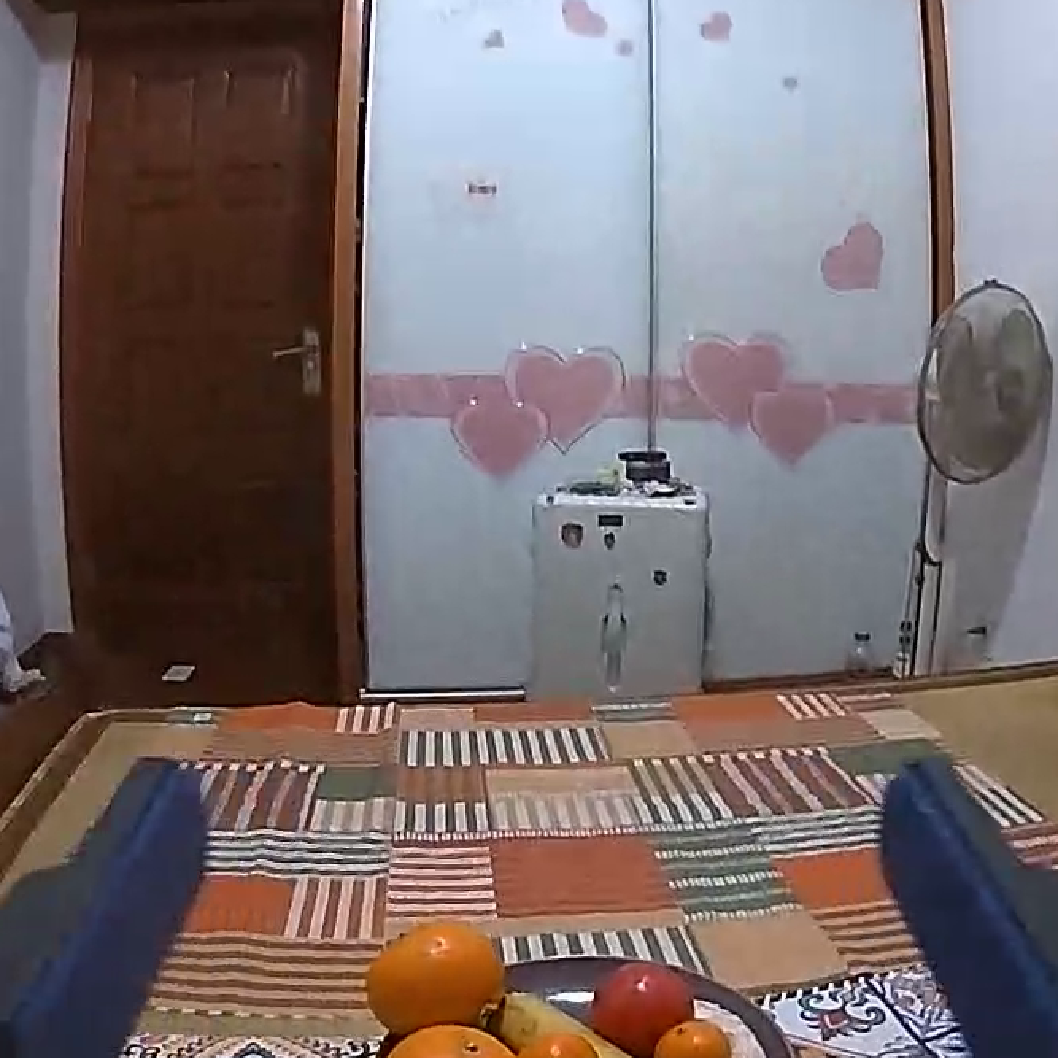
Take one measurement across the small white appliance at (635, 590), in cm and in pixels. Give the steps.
Physical size ≈ 34.4 cm
Edges: (534, 586), (704, 593)
Size in pixels = √((704 - 534)² + (593 - 586)²) = 170 px
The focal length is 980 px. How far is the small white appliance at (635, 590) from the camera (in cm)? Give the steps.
Depth = focal length × physical size / size in pixels = 980 × 34.4 / 170 = 198.3 cm
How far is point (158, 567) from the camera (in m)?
2.77
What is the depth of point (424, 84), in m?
2.14
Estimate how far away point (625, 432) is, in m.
2.30
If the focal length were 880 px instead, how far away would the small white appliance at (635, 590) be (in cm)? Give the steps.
Depth = focal length × physical size / size in pixels = 880 × 34.4 / 170 = 178.1 cm
